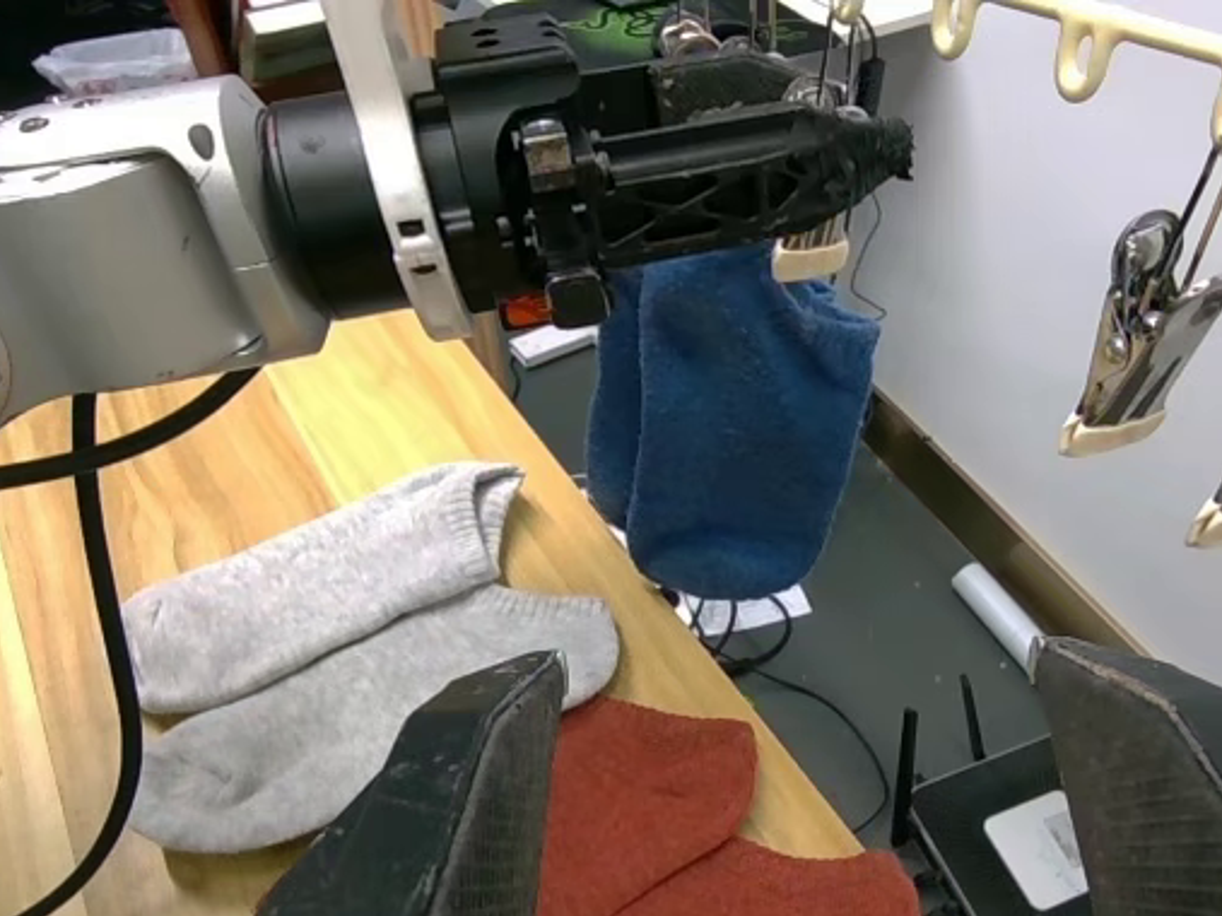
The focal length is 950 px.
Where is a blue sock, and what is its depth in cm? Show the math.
Position in the image: (755, 362)
Opposite edges: (640, 416), (859, 429)
Span in the image = √((859 − 640)² + (429 − 416)²) = 219 px
Physical span ≈ 8.6 cm
Distance = focal length × physical span / span in the image = 950 × 8.6 / 219 = 37.3 cm
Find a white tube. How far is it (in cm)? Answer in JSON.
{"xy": [974, 584], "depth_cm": 123.0}
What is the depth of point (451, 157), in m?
0.196
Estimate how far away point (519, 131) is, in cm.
19.6
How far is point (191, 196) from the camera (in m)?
0.190
